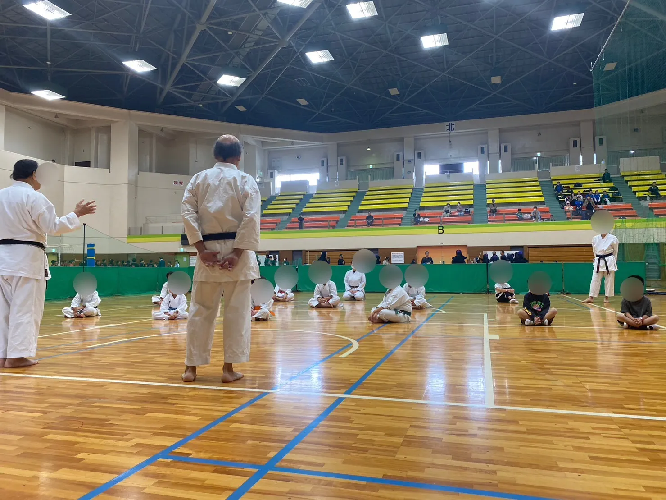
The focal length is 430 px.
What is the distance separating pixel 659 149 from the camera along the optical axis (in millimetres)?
13070

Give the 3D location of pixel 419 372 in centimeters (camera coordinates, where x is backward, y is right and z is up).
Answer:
(-328, 67, -94)

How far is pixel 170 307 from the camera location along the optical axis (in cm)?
773

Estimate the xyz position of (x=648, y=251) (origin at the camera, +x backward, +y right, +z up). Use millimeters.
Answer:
(-12719, 9413, -40)

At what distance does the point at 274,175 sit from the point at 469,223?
14.6 metres

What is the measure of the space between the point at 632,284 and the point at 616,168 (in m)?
14.9

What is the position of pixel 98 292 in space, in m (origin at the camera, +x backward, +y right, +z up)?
(-13.91, -7.65, -1.40)

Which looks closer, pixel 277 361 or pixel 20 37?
pixel 277 361

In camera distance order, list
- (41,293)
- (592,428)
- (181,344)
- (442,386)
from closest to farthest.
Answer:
(592,428) < (442,386) < (41,293) < (181,344)

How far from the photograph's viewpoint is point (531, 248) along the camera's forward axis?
18734mm

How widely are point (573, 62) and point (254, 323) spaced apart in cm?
2001

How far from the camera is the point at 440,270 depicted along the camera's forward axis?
14.2 meters

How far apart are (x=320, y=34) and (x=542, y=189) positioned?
13661 millimetres

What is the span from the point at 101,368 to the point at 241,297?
5.14ft

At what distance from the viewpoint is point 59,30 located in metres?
16.1

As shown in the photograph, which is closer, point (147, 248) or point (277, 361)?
point (277, 361)

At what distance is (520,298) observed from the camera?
11.8 m

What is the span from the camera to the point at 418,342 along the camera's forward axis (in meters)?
4.77

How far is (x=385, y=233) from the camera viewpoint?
1991 centimetres

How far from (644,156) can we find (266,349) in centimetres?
1547

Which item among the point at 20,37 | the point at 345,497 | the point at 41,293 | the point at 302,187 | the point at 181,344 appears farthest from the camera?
the point at 302,187

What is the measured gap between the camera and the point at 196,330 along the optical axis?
2.95 meters

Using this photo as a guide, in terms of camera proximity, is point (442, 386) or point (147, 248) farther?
point (147, 248)
